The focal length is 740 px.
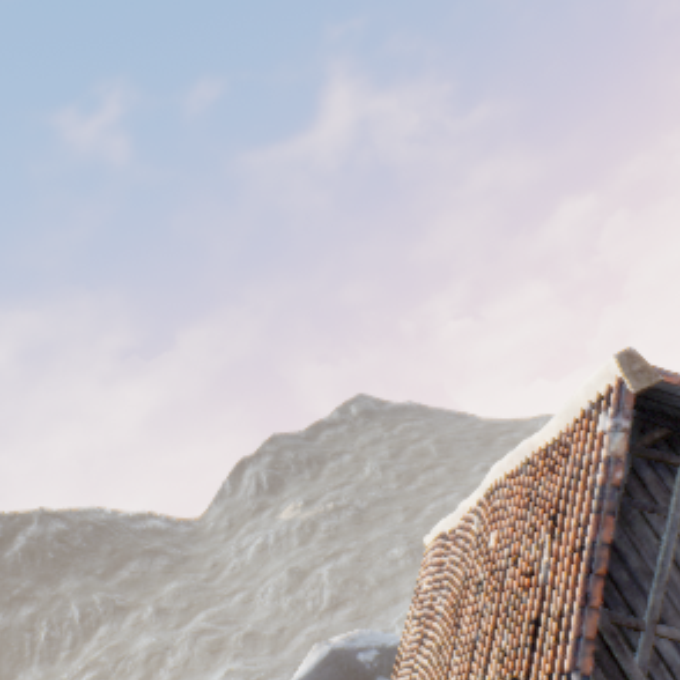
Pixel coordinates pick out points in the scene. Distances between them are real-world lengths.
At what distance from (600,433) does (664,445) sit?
855 mm

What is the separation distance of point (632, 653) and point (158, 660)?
72055mm

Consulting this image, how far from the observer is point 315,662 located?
105 feet

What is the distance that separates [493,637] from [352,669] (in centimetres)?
2701

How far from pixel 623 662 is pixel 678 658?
0.43 m

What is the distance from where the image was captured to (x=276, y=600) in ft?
253

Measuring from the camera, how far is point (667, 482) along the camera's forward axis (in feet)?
20.9

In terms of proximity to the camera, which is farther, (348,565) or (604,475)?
(348,565)

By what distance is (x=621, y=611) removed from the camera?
5920 mm

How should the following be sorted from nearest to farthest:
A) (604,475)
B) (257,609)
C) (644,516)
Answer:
(604,475) → (644,516) → (257,609)

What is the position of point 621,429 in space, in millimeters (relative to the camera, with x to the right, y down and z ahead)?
(2041, 643, 5800)

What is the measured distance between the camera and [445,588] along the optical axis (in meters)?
10.2

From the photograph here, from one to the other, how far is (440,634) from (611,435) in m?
4.73

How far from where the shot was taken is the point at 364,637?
3377 centimetres

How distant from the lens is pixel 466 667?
7.68m

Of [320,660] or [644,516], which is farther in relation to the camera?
[320,660]

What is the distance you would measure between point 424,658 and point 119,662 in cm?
7296

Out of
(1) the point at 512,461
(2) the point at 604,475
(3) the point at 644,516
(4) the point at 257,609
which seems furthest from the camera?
(4) the point at 257,609

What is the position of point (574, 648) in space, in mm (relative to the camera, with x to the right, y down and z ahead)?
(1490, 2001, 5164)

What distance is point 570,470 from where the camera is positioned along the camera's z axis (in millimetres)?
6490

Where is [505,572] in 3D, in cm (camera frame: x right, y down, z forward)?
(154, 222, 750)

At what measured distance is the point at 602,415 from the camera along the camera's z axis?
608 cm

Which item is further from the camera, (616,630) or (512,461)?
(512,461)
